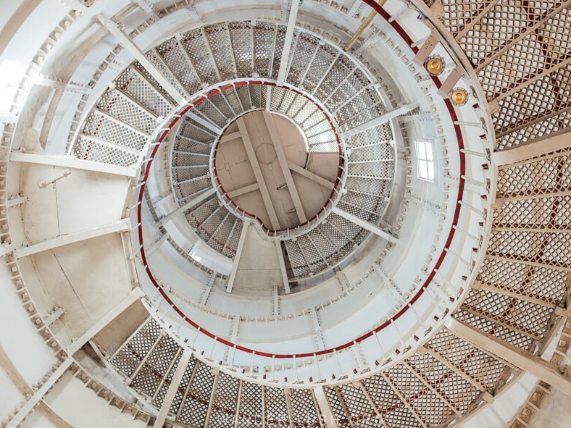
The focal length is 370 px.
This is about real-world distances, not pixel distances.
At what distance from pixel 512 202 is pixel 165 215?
9.88 meters

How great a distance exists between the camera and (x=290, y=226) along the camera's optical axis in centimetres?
1569

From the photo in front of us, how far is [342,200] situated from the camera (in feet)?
42.4

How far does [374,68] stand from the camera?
354 inches

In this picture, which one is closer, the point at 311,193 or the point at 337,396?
the point at 337,396

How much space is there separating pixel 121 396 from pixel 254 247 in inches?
250

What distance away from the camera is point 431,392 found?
7430 mm

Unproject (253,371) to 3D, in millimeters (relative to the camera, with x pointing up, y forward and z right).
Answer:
(-3753, 8900, -761)

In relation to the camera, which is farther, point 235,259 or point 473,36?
point 235,259

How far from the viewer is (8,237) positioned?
22.3ft

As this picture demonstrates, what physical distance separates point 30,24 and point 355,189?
9.54 m

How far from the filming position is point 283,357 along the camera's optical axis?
926cm

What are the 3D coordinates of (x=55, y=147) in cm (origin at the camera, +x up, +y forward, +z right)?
(133, 762, -459)

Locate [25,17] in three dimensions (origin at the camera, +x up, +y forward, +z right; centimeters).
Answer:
(274, 530, -360)

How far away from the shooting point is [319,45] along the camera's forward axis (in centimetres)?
885

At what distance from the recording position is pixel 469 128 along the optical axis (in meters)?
7.08

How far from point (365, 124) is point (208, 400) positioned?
7.84 metres

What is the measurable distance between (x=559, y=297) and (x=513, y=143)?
301 cm

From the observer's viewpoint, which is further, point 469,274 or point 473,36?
point 469,274

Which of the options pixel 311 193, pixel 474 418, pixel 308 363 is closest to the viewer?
pixel 474 418

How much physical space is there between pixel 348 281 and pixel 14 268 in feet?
28.6

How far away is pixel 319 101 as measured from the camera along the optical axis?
10.3 meters

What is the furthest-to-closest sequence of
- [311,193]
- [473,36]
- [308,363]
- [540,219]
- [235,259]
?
[311,193] → [235,259] → [308,363] → [540,219] → [473,36]
